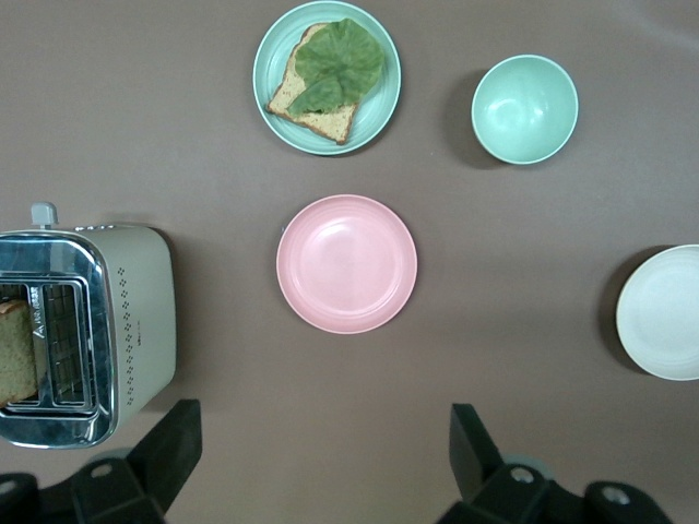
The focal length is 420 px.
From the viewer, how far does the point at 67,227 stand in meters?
0.625

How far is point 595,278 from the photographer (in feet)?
2.019

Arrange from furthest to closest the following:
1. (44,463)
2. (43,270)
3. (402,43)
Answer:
(44,463), (402,43), (43,270)

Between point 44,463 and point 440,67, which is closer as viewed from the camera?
point 440,67

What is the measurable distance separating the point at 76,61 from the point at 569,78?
2.260 feet

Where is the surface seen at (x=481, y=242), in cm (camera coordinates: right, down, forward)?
(18.6, -3.5, 61.3)

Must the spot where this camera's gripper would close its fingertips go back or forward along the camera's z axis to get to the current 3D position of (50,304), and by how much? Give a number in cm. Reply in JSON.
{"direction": "forward", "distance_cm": 30.6}

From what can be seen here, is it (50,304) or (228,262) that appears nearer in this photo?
(50,304)

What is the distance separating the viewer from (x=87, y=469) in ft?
0.342

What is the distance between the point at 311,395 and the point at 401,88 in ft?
1.542

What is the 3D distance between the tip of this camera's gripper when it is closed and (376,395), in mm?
506

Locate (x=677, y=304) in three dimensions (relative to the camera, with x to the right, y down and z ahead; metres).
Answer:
(0.465, 0.053, 0.600)

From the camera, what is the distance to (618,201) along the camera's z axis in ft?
1.967

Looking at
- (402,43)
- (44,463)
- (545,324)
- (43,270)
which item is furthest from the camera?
(44,463)

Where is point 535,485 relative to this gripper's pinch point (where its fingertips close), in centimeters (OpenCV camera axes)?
(5.4, -1.0, -6.4)

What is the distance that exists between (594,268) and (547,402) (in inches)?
8.46

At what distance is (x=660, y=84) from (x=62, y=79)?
0.835 metres

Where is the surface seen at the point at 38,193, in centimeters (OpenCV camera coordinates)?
(-46.4, -10.8, 61.9)

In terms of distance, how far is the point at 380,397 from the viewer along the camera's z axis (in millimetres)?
650

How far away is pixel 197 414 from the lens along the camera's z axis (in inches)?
5.89

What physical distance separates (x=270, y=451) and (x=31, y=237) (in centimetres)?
44.5

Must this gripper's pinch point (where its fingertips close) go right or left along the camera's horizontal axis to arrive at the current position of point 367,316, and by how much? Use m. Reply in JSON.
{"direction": "right", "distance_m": 0.032}

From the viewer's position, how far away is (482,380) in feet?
2.104

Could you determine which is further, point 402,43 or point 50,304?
point 402,43

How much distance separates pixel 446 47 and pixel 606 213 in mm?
327

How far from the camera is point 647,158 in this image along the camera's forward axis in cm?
59.1

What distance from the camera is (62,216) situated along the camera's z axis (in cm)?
62.3
